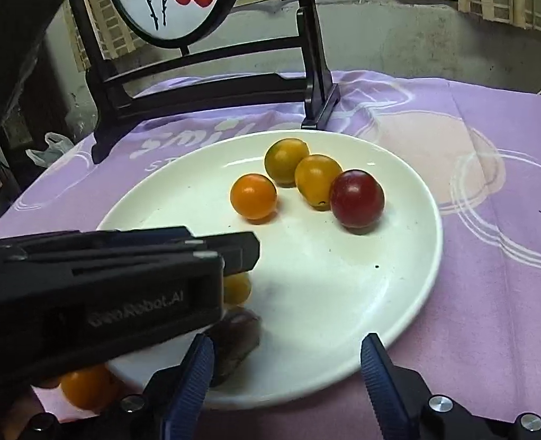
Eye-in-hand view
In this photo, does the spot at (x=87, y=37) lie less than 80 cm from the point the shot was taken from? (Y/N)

Y

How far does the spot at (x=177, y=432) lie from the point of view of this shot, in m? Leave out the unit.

0.07

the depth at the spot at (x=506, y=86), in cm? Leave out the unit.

74

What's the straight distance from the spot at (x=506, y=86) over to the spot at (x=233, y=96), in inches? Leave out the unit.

34

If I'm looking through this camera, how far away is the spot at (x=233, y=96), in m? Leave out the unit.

0.41

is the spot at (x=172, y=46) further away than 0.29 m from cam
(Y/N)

Y

